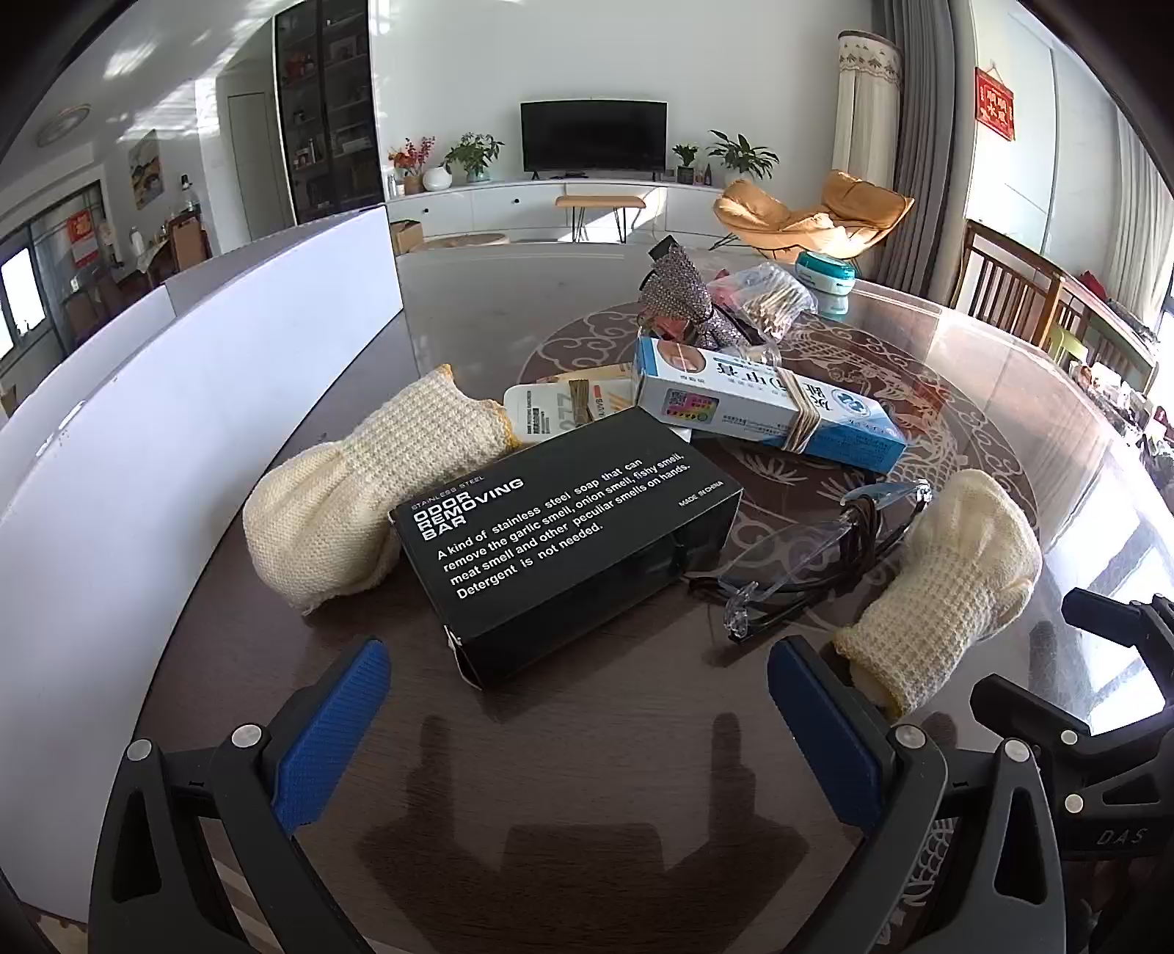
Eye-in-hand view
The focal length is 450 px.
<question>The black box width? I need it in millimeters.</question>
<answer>69 millimeters</answer>
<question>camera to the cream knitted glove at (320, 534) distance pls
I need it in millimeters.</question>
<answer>152 millimeters</answer>
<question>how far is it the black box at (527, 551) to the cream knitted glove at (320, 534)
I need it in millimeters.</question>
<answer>83 millimeters</answer>
